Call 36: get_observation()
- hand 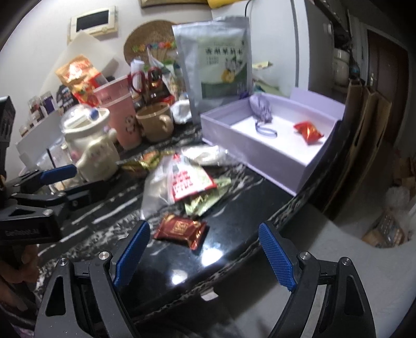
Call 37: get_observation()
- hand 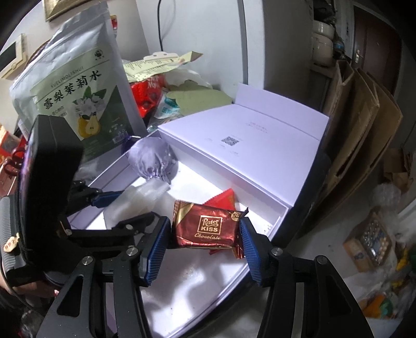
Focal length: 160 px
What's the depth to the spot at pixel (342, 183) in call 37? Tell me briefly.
0.420 m from the camera.

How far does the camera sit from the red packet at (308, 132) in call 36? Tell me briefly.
Estimated at 0.280 m.

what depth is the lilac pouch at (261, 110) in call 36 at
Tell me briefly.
Roughly 0.349 m.

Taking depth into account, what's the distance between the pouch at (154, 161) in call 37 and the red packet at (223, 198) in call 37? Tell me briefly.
roughly 0.106 m

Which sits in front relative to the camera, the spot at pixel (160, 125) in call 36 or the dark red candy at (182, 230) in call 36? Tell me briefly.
Looks like the dark red candy at (182, 230) in call 36.

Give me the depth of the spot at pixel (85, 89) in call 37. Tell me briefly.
Depth: 0.144 m.

